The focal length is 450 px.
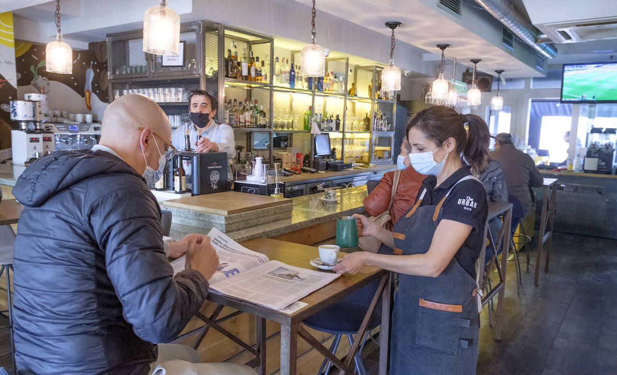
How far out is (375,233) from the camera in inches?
86.4

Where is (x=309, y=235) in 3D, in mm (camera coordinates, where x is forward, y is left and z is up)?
(2801, -3, -299)

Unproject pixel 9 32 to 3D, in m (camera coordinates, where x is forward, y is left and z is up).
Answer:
(5.56, 3.66, 1.89)

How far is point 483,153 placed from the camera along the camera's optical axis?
2721mm

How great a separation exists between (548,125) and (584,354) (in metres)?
10.9

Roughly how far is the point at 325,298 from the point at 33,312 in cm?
84

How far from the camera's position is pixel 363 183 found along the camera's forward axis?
23.1 ft

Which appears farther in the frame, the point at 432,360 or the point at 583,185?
the point at 583,185

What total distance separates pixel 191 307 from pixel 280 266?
562 millimetres

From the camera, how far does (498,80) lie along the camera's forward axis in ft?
27.6

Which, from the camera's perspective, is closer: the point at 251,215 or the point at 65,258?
the point at 65,258

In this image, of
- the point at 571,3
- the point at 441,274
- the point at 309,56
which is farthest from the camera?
the point at 571,3

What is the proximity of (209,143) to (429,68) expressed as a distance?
664cm

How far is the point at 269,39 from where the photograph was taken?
548cm

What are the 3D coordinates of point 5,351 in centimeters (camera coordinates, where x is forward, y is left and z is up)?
(308, 207, -112)

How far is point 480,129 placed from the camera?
317 cm

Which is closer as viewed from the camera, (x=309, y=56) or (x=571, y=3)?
(x=309, y=56)

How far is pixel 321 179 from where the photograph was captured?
6.05 m

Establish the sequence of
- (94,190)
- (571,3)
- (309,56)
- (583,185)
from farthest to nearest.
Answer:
(583,185) > (571,3) > (309,56) > (94,190)

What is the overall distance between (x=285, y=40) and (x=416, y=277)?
4.60 m

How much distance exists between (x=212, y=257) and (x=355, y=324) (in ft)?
2.72

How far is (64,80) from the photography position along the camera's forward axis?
633cm

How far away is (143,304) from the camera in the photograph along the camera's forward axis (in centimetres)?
115
